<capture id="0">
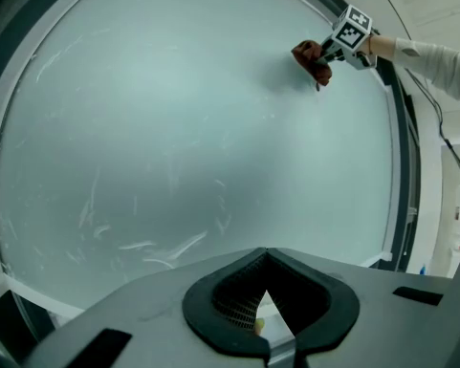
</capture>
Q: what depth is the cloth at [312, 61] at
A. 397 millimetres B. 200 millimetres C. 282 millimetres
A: C
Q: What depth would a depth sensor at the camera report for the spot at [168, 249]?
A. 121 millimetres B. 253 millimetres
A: B
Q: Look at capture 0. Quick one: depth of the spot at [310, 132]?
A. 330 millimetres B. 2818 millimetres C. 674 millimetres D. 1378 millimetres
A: A
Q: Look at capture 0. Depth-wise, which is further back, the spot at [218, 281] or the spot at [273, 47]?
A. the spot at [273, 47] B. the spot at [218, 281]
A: A
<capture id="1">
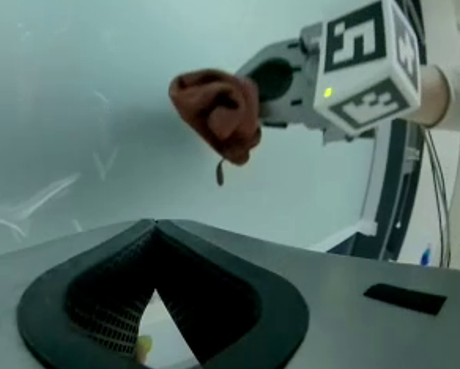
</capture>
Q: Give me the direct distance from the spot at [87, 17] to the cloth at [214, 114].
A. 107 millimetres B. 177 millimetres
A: B
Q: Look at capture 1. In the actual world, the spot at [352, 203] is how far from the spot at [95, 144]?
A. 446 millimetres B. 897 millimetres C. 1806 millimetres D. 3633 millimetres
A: B
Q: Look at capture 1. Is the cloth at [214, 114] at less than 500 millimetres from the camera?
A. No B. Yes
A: B
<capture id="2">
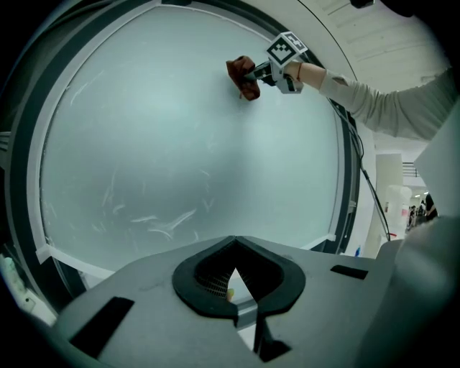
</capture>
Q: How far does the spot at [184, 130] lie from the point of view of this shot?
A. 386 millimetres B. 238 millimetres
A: B
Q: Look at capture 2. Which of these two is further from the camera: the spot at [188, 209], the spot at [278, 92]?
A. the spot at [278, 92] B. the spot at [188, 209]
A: A
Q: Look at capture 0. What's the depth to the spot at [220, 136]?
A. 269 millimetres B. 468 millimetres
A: A
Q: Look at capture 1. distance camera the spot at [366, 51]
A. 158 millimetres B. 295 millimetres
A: A
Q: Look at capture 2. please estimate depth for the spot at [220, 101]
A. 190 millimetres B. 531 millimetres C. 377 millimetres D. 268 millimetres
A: D
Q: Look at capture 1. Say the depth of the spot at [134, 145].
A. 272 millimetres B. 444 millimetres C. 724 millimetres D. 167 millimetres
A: A
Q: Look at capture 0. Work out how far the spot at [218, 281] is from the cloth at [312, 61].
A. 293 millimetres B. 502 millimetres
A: B
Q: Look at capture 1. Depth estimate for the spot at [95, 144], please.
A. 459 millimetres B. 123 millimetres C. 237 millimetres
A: C
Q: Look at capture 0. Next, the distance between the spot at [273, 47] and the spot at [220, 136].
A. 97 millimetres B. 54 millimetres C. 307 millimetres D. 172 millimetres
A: C
